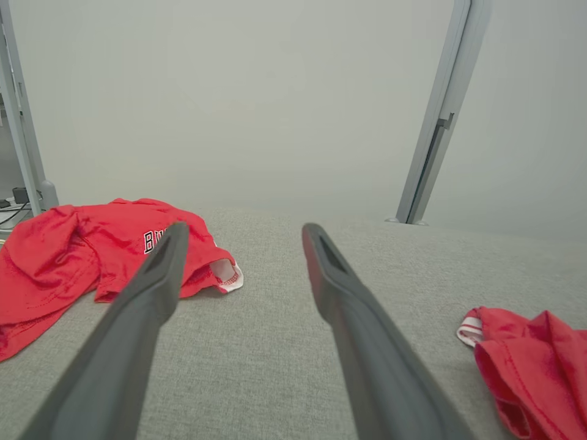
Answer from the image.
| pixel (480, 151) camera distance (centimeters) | 71 |
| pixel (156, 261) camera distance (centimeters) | 8 |
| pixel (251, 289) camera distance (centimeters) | 29 |
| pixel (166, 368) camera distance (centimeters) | 21 |
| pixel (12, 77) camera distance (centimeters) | 66 |
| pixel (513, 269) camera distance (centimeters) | 38 |
